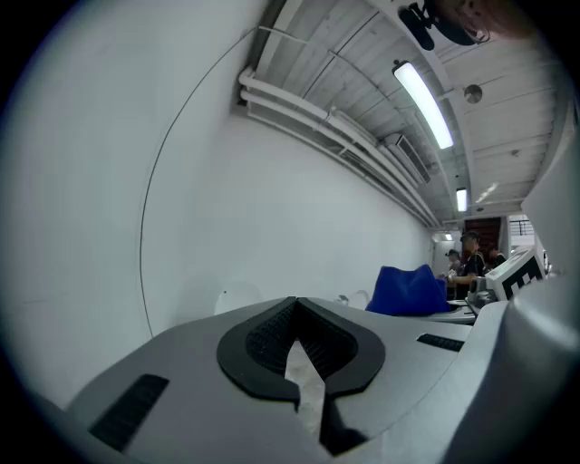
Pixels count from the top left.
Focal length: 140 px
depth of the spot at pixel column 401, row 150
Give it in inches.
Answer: 58.7
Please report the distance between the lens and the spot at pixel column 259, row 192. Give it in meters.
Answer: 1.342
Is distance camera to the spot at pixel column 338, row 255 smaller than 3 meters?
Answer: Yes
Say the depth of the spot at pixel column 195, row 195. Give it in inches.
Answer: 41.8
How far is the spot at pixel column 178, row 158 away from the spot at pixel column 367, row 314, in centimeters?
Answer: 98.0
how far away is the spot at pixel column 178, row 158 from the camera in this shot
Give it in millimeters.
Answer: 585
